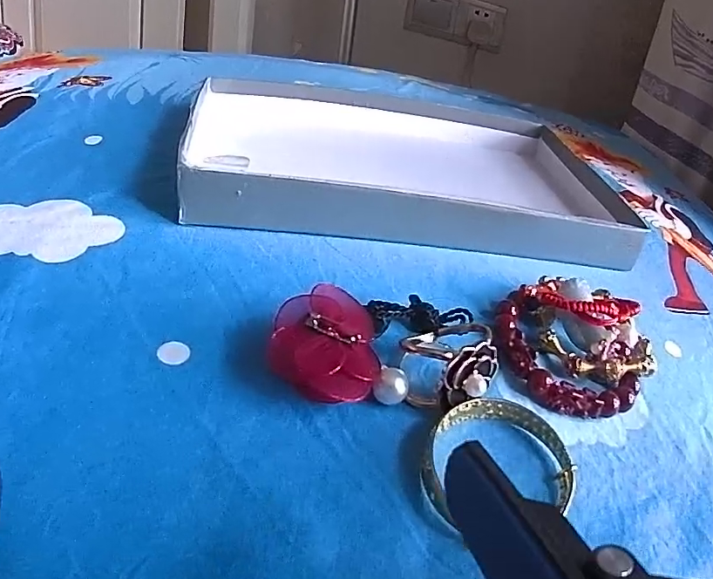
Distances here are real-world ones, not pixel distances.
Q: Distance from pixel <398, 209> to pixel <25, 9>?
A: 98.1 cm
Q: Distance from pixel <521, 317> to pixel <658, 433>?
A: 9.2 cm
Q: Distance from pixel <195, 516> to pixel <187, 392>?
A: 5.1 cm
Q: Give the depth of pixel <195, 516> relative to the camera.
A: 14.7 cm
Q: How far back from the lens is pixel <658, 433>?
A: 22.0 cm
